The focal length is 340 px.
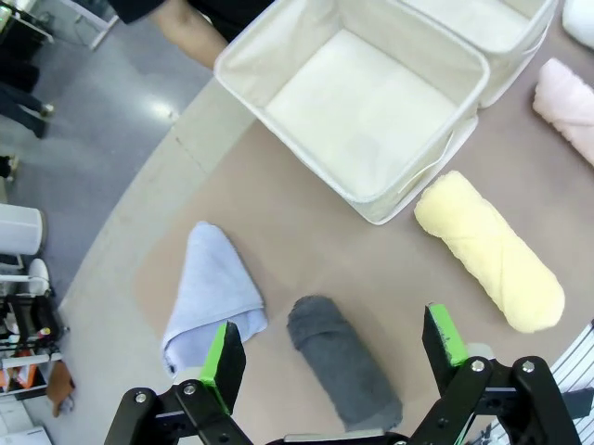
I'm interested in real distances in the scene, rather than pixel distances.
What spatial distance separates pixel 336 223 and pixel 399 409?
268 mm

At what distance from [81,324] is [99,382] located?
16.68 inches

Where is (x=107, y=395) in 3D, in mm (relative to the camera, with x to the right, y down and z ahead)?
(-1275, 1148, 1821)

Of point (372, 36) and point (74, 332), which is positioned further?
point (74, 332)

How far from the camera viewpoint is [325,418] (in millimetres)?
450

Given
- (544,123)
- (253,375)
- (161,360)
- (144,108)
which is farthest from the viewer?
(144,108)

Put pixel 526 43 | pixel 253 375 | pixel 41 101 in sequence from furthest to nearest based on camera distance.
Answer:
pixel 41 101
pixel 253 375
pixel 526 43

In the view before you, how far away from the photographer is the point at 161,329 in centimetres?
56.9

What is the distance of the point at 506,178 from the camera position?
1.278 feet

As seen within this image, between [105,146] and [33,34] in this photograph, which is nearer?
[105,146]

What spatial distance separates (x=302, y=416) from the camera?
0.463 meters

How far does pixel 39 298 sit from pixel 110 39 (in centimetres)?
217.2

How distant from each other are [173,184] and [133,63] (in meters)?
1.096

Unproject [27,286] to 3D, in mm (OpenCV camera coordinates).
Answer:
(-2170, 495, 2071)

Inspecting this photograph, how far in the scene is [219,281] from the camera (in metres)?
0.447

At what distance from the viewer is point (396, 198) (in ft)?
1.256

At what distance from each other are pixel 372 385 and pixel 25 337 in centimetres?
251.9

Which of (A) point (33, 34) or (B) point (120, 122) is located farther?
(A) point (33, 34)

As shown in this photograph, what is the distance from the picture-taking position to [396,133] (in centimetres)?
44.6

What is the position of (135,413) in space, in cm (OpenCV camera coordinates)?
(-5.0, 5.8, 8.4)

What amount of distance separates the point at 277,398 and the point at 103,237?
74.04 inches

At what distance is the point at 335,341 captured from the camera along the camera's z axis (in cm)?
39.0

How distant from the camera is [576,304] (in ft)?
1.103
